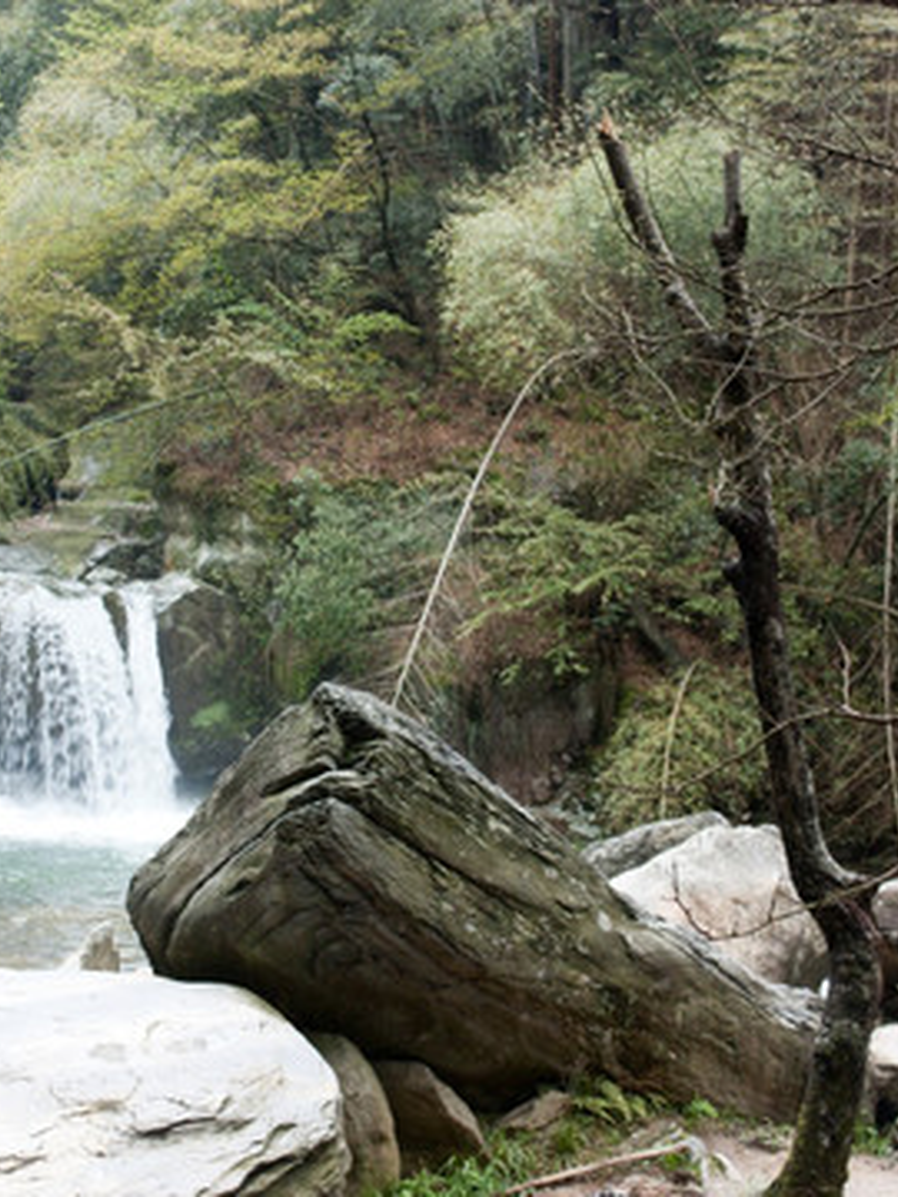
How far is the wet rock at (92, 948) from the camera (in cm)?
558.2
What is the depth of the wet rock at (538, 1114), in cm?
380.6
